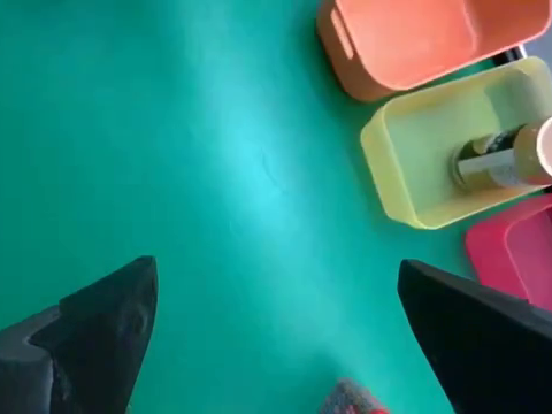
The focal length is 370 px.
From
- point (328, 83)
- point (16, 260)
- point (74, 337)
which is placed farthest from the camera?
point (328, 83)

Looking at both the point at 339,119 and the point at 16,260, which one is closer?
the point at 16,260

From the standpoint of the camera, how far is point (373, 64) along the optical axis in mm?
417

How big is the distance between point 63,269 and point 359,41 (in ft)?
1.278

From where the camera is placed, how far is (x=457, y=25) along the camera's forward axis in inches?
17.34

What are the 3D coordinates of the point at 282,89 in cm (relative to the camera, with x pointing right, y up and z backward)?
(0.6, 12.6, -40.1)

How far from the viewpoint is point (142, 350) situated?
0.299ft

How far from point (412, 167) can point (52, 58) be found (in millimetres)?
393

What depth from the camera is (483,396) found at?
78 mm

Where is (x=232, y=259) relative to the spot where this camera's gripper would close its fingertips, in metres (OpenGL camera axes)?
(-0.047, -0.035, -0.272)

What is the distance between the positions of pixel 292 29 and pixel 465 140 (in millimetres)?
232

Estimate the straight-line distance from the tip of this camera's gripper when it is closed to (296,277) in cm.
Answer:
29.2

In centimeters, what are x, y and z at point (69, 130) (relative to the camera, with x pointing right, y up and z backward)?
(-20.4, 7.5, -35.2)

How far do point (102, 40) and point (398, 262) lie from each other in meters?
0.389

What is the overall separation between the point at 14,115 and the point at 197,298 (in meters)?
0.253

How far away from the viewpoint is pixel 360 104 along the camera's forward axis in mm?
420

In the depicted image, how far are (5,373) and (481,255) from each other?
45.5 cm

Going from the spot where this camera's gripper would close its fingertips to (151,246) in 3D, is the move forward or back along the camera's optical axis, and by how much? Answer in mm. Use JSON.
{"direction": "forward", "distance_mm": 255}

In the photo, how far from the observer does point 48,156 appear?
0.347 metres

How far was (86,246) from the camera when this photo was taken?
351mm

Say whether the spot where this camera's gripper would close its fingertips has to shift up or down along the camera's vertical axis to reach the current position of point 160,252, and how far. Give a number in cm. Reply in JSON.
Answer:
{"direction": "down", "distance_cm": 2.7}

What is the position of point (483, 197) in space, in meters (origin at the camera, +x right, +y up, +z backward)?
(0.220, 0.010, -0.413)

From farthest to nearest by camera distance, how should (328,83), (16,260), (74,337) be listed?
(328,83) > (16,260) > (74,337)

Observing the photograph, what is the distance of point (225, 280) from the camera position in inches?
14.93

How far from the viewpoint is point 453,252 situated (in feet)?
1.427

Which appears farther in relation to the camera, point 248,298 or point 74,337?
point 248,298

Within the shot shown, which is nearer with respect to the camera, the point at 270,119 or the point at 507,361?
the point at 507,361
